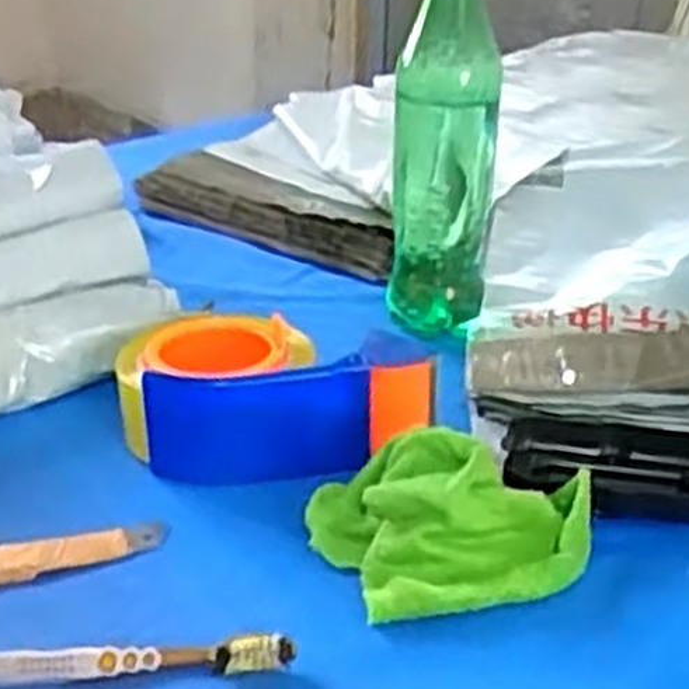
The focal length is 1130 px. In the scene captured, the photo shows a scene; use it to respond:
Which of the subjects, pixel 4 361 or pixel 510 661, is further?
pixel 4 361

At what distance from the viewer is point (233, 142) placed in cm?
102.6

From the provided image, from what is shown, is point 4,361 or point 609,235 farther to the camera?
point 609,235

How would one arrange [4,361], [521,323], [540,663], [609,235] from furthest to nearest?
[609,235] → [521,323] → [4,361] → [540,663]

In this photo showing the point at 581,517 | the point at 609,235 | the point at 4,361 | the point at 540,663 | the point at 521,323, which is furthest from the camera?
the point at 609,235

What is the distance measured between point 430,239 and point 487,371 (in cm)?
13.0

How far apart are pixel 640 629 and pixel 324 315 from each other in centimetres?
35.5

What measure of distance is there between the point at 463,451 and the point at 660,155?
0.47 metres

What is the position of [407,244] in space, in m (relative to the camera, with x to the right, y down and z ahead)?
(0.041, -0.063, 0.734)

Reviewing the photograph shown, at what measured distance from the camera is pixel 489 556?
506 mm

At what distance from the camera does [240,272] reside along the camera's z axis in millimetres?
833

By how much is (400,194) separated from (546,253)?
13.1 centimetres

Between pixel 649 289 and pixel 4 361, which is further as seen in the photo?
pixel 649 289

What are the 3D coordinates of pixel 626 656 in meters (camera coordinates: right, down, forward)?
(0.118, 0.130, 0.462)

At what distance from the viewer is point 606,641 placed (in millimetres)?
471

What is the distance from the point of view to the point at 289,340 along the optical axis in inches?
23.88

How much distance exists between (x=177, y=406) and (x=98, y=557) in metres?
0.09

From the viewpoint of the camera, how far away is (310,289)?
2.622ft

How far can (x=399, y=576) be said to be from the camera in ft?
1.61

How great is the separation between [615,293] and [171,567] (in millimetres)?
346

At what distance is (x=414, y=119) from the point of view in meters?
0.68

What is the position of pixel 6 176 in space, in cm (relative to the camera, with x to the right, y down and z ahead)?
(-20.4, -10.1, 68.8)

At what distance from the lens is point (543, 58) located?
131.2 centimetres
